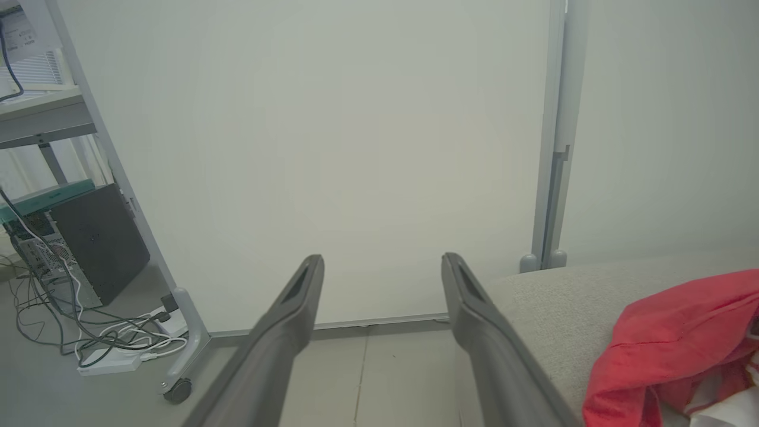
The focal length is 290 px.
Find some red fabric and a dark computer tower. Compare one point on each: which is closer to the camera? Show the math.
Red fabric: pixel (678, 338), depth ≈ 20.5 cm
Dark computer tower: pixel (85, 224), depth ≈ 123.3 cm
Compare the depths: 20.5 < 123.3
Closer to the camera: red fabric
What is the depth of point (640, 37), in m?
0.53
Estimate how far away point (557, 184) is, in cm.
66.8
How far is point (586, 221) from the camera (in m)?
0.71
